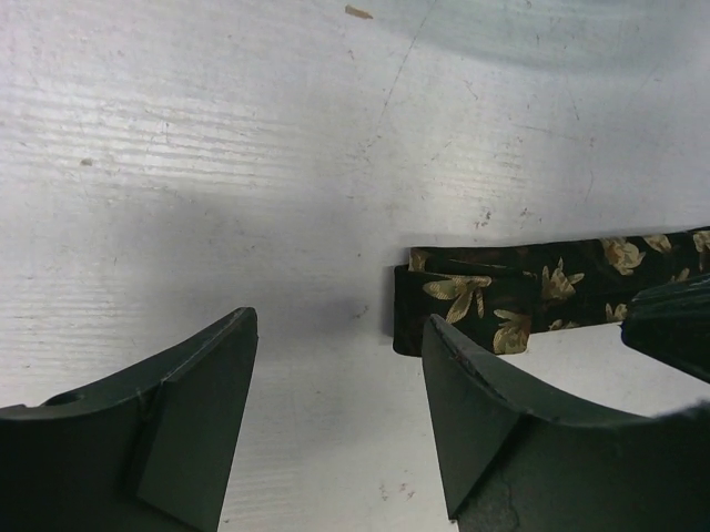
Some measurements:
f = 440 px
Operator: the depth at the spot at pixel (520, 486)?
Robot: 0.062 m
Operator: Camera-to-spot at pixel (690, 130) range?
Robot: 0.265 m
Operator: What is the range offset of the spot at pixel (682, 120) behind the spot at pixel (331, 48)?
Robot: 0.079 m
